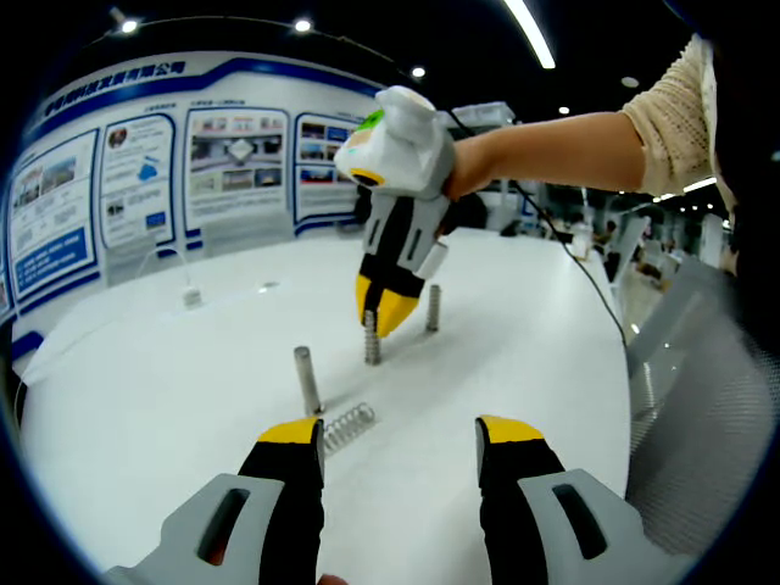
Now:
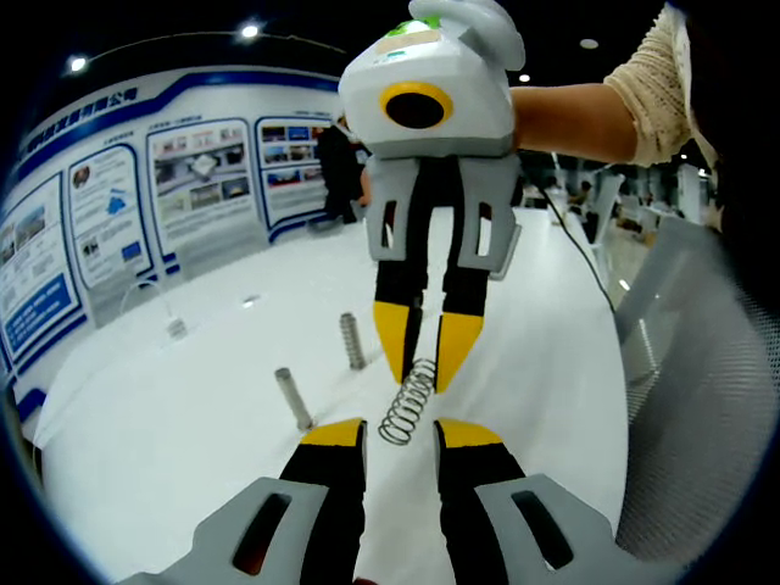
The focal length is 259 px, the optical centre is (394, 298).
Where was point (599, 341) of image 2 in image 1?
[606, 371]
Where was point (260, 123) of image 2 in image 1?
[301, 118]
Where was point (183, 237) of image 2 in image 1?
[209, 215]
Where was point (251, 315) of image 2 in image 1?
[270, 298]
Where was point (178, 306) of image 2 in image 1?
[196, 279]
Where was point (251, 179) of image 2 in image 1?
[285, 172]
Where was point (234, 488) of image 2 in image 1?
[229, 457]
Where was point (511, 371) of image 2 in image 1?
[520, 386]
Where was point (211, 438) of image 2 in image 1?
[213, 406]
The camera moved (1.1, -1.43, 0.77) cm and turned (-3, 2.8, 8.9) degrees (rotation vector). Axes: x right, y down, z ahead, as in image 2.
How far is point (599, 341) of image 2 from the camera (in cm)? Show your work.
Match in image 1: (606, 371)
Lens distortion: too large to triangulate
Depth by eye ≈ 22.2 cm
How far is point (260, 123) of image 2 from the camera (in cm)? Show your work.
Match in image 1: (301, 118)
Lens distortion: too large to triangulate
Depth by eye ≈ 171.7 cm
